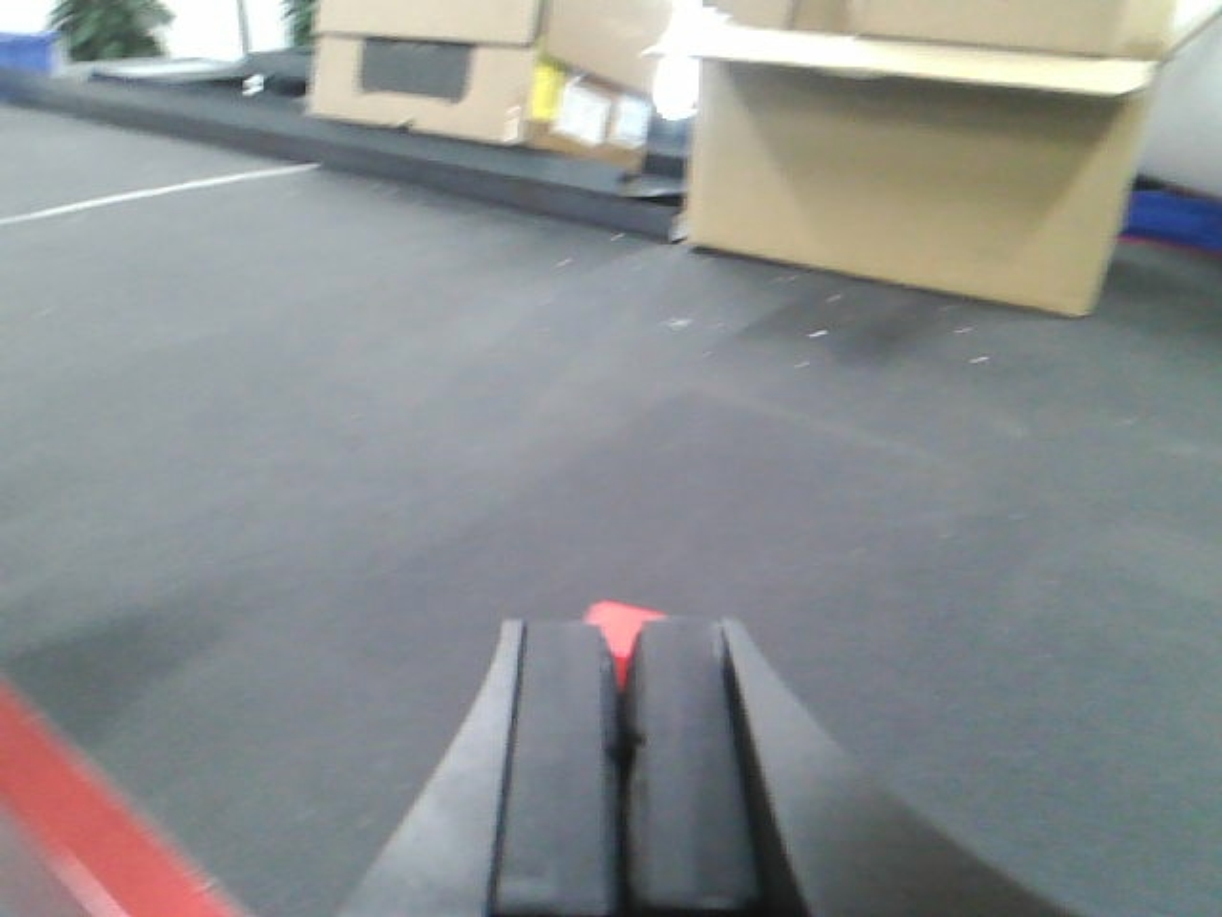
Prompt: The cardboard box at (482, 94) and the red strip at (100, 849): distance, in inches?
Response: From the cardboard box at (482, 94) to the red strip at (100, 849) it is 42in.

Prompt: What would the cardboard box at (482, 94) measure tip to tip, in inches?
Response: Judging from the image, the cardboard box at (482, 94) is about 20in long.

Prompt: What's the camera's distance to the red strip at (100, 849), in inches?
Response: From the lens, the red strip at (100, 849) is about 15in away.

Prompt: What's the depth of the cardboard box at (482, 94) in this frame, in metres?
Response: The cardboard box at (482, 94) lies at roughly 1.25m from the camera.

